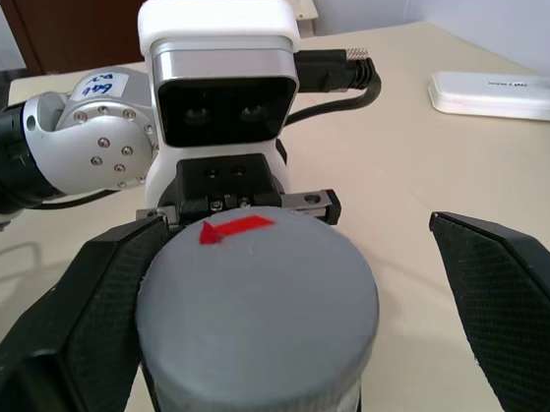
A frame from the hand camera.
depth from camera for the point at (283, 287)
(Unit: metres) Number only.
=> 0.078
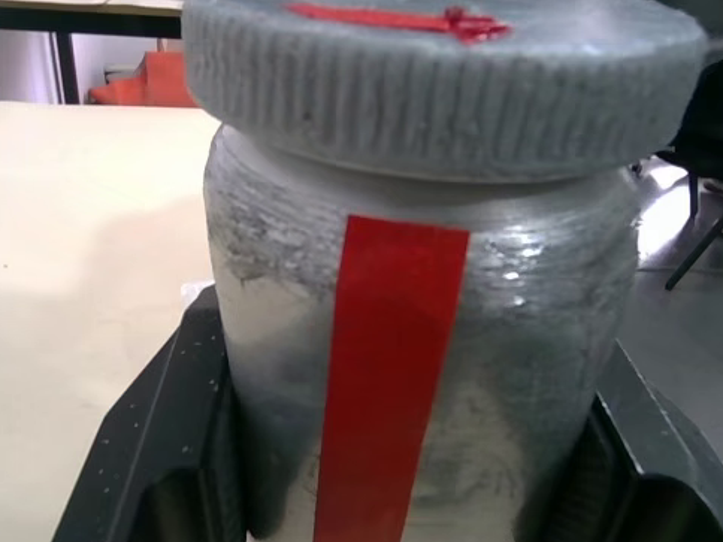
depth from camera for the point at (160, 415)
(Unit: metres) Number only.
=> 0.061
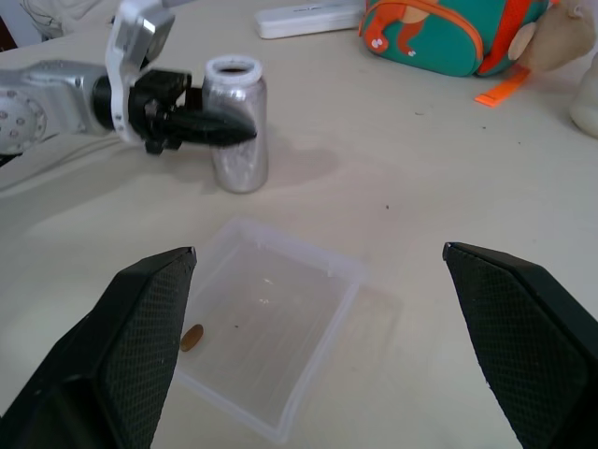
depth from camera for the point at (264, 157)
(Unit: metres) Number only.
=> 0.345
